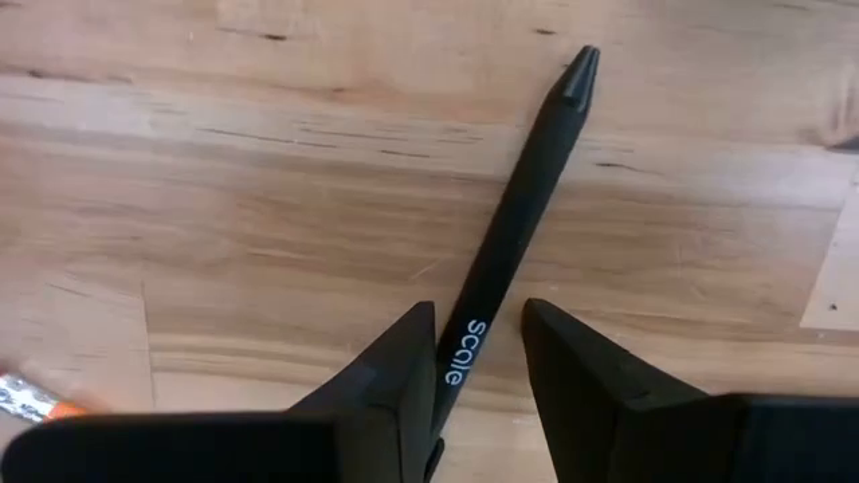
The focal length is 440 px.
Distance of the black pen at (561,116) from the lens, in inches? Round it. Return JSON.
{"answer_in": 3}

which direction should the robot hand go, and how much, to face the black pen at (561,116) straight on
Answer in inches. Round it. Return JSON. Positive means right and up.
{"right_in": 1, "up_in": 2}

